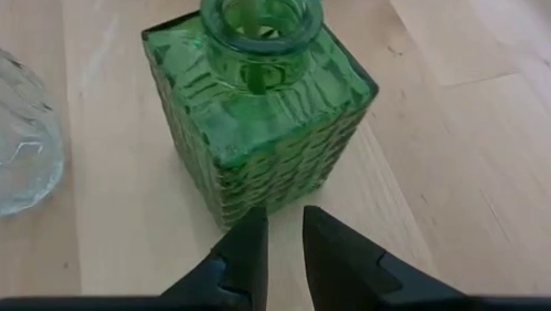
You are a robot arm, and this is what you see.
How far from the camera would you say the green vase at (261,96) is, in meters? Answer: 0.097 meters
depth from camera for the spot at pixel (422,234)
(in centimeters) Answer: 15.5 centimeters
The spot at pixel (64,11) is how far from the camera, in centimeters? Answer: 19.1 centimeters
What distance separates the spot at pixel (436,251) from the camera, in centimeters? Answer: 15.3 centimeters
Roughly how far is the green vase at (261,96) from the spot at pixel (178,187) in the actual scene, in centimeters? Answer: 7.4 centimeters
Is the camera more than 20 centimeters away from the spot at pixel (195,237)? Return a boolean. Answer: false
